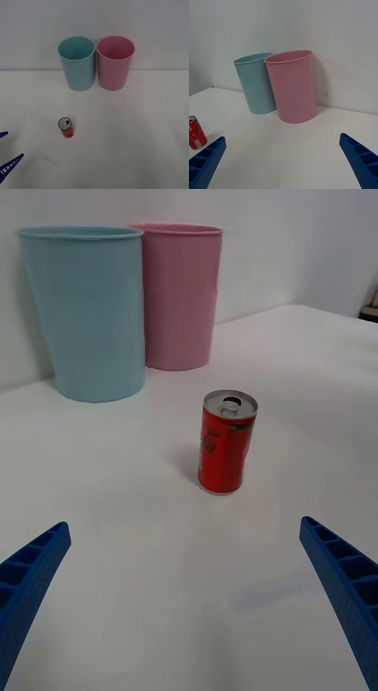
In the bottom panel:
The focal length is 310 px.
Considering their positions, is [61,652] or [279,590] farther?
[279,590]

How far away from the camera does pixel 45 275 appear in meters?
0.376

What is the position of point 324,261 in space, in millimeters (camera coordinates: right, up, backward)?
(447, 593, -1000)

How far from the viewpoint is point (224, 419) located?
279 mm

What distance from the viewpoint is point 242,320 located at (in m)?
0.833

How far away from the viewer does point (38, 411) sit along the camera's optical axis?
463 mm

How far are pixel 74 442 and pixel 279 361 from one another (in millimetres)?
439

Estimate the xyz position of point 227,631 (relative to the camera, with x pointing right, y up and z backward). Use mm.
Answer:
(29, -140, -225)

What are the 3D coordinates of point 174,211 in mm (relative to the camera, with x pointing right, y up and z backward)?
(-25, 429, -570)

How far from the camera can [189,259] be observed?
467 millimetres

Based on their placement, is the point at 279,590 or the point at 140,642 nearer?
the point at 140,642

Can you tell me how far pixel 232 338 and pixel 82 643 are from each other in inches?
26.38

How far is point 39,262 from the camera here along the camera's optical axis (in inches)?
14.50

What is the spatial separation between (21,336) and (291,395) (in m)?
0.450

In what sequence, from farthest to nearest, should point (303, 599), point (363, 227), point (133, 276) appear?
point (363, 227), point (133, 276), point (303, 599)

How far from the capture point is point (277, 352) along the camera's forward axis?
669mm

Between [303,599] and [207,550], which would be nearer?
[303,599]

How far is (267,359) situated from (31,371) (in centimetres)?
44.7

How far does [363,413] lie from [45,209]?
1.822 feet

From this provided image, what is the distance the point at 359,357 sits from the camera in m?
0.657

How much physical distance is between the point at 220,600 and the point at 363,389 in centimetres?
46.0

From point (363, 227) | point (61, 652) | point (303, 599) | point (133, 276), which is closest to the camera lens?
point (61, 652)

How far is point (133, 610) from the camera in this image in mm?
237
